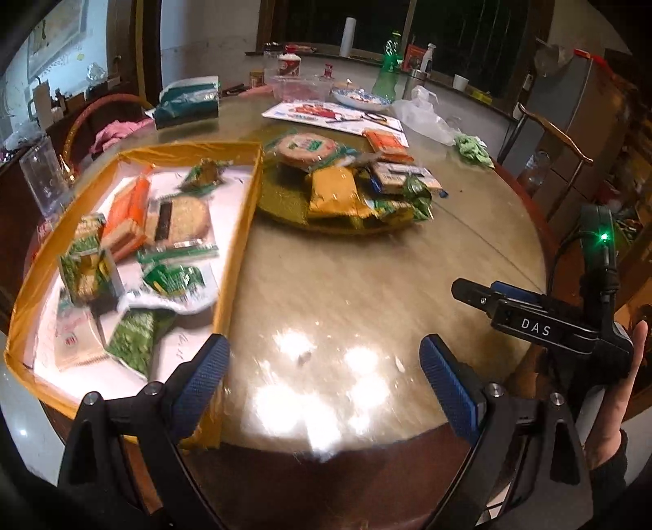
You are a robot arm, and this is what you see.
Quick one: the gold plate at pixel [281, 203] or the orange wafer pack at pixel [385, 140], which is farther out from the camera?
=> orange wafer pack
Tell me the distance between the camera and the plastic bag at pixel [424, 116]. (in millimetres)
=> 493
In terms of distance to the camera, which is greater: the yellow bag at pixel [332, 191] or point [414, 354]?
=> yellow bag at pixel [332, 191]
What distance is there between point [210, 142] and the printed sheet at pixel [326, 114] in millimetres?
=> 343
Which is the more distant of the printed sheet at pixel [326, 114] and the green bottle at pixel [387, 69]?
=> green bottle
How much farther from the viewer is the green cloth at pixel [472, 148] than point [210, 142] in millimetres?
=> 238
